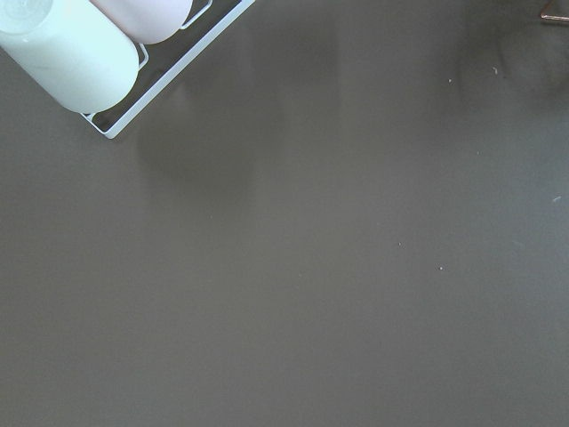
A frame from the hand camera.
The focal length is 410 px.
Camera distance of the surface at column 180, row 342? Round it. In camera coordinates, the surface at column 180, row 342 has a depth of 37 centimetres.
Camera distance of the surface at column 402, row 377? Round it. In camera coordinates, the surface at column 402, row 377 has a depth of 36 centimetres.
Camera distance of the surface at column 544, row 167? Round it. In camera coordinates, the surface at column 544, row 167 has a depth of 38 centimetres.
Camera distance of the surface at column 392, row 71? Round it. In camera coordinates, the surface at column 392, row 71 has a depth of 41 centimetres.
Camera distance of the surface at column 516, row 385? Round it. In camera coordinates, the surface at column 516, row 385 has a depth of 35 centimetres.
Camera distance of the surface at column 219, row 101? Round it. In camera coordinates, the surface at column 219, row 101 has a depth of 41 centimetres.
